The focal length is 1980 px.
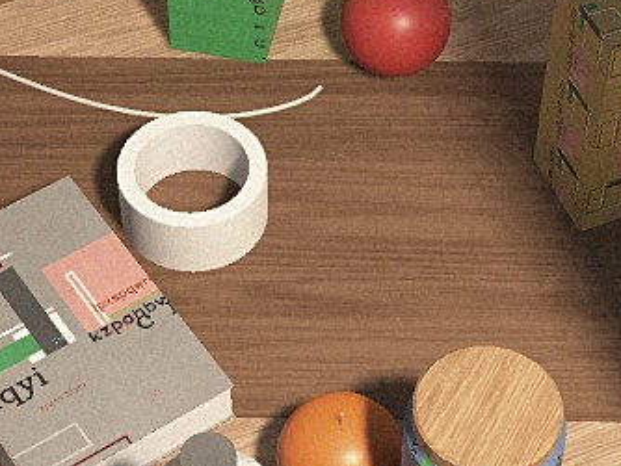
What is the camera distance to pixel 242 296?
1.296m

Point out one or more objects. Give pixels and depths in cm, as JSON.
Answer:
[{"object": "book", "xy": [58, 348], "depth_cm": 122.7}, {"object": "box", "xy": [620, 86], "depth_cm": 121.8}]

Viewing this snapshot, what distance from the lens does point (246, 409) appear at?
4.077 ft

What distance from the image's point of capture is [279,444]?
3.848 ft

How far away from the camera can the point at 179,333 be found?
1.234 metres

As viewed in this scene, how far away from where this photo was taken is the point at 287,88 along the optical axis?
4.616ft
